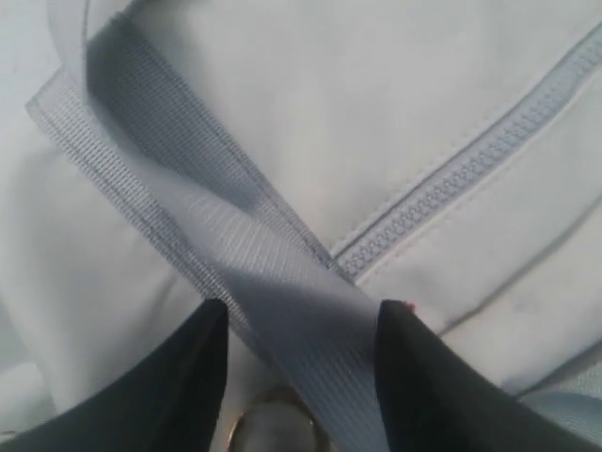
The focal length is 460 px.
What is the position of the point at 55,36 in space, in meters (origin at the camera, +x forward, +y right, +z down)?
(0.132, -0.068, -0.048)

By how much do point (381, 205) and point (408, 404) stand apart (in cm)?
6.7

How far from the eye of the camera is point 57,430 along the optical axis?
63 millimetres

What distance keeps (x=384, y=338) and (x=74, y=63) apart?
11.2 centimetres

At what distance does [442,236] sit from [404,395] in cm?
6.5

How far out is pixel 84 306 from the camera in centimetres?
13.4

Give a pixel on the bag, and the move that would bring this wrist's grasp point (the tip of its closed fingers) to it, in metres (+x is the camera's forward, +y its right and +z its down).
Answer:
[375, 93], offset (0.031, 0.023, -0.068)

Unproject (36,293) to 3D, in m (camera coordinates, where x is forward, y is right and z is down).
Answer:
(0.130, -0.073, 0.025)

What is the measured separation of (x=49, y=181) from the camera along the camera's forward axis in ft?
0.434

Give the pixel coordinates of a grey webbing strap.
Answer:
[234,236]

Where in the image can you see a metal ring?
(272, 424)

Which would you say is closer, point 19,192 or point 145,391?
point 145,391

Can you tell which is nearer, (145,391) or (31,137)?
(145,391)

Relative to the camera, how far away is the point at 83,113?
0.426 feet

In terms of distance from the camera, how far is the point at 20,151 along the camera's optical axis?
0.130m

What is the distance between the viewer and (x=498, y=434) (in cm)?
6.5

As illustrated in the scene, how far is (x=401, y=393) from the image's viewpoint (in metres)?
0.099

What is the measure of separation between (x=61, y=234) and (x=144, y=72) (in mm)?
52

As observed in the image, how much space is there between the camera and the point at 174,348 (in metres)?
0.088
